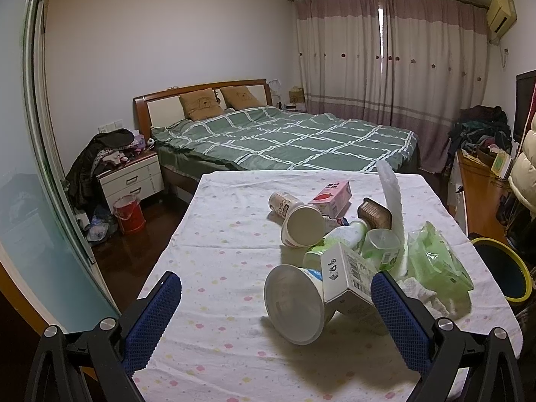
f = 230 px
Query: Find which of the big white cup at x=293, y=310 and the white foam sleeve lies farther from the camera.
Result: I think the white foam sleeve.
Query: Estimate the distance between the camera and the paper cup at x=302, y=225.
Result: It's roughly 31.6 centimeters from the lens.
Query: Quick check: width of the brown tub?
Result: Something like 4.5 centimeters.
Query: Which is nearer in depth, the table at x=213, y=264 or the pink box at x=331, y=198?
Result: The table sits closer.
